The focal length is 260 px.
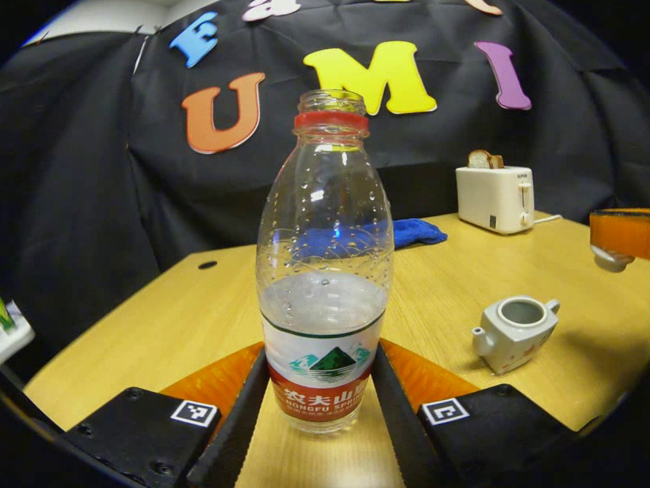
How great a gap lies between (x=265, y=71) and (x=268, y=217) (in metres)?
0.78

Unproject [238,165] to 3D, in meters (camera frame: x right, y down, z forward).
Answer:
(-0.251, -0.257, 0.671)

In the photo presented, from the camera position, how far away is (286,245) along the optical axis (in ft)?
0.30

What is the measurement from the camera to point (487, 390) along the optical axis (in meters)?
0.07

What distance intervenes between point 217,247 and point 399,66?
84.8 centimetres

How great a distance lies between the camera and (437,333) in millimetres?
232

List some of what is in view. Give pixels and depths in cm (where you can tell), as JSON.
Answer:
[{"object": "table", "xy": [453, 269], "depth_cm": 36.6}, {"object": "teapot lid", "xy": [611, 259]}, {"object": "water bottle", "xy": [324, 269]}]

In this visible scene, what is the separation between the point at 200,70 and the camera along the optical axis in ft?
1.98

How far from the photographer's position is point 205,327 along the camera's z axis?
0.31 m

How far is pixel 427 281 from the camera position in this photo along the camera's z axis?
0.35 metres

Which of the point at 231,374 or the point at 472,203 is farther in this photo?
the point at 472,203

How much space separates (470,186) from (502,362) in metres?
0.49

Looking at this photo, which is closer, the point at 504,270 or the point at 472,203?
the point at 504,270

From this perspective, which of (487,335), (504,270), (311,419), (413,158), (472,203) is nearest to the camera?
(311,419)

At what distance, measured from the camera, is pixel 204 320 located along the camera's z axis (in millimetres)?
331

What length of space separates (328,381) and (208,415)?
0.06 meters

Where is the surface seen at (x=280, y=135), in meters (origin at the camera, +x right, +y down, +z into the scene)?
(-0.124, -0.342, 0.636)

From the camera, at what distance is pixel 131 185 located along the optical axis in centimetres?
68.3
